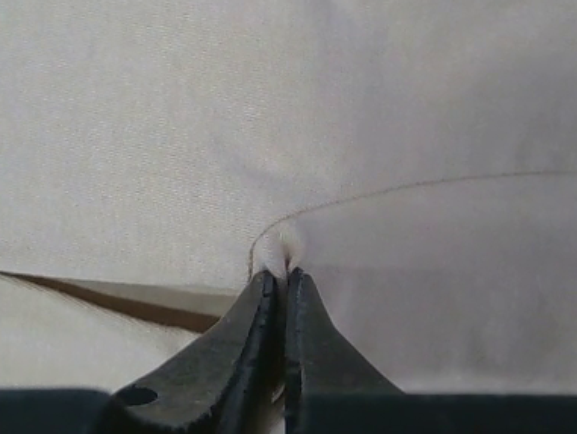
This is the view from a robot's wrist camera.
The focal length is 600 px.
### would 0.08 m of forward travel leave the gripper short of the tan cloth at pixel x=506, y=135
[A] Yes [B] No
B

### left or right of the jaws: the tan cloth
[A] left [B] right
B

